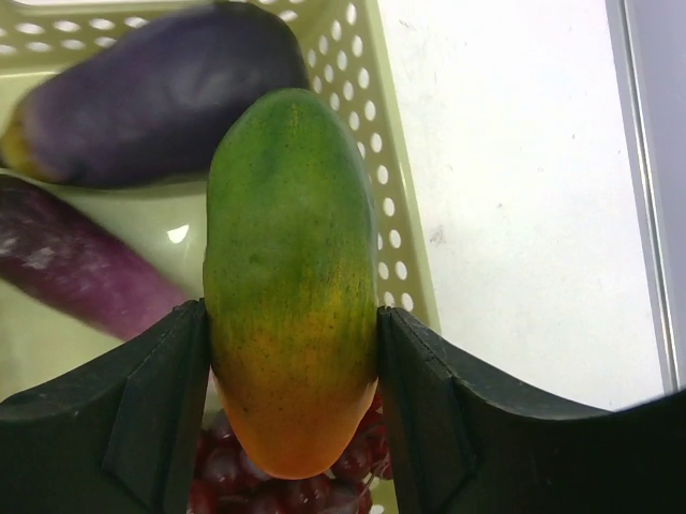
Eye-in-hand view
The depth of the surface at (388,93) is 7.9 in.
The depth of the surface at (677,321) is 17.0 in.
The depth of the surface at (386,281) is 9.0 in.
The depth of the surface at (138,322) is 8.1 in.
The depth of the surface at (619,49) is 15.4 in.
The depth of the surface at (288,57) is 7.5 in.
